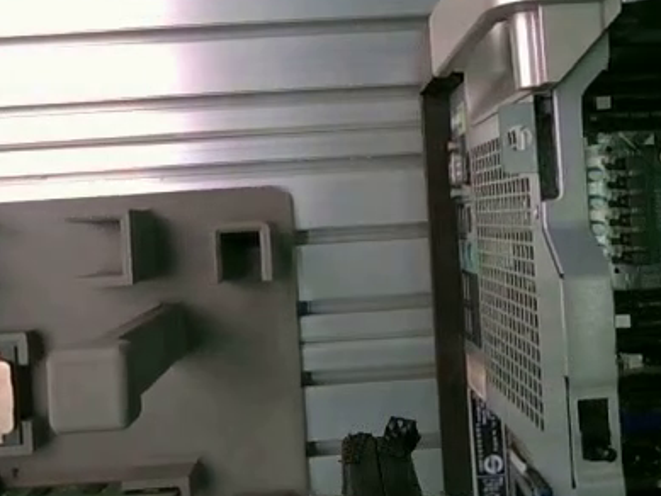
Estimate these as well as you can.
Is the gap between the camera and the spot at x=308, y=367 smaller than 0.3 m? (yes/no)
no
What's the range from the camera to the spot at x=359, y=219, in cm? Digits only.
38.3
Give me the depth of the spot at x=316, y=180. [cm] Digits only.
38.2
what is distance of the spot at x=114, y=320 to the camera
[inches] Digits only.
14.8
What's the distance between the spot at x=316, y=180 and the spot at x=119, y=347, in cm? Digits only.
17.3
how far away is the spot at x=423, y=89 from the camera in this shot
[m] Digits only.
0.354
